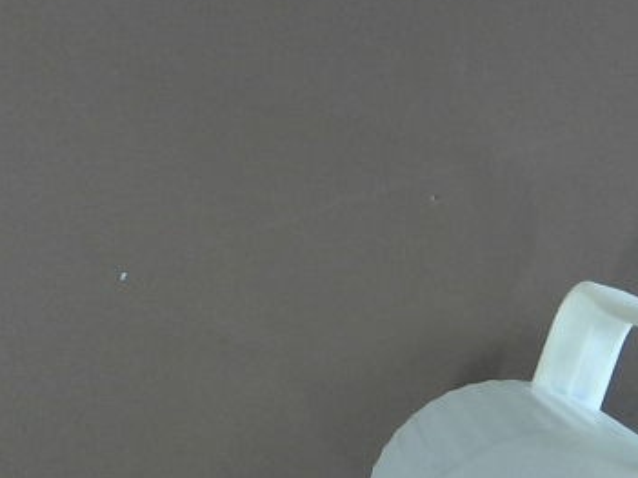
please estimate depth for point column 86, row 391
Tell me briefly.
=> About 244mm.
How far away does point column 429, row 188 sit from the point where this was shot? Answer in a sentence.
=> It's 234mm away.
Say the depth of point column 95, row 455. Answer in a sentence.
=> It's 247mm away.
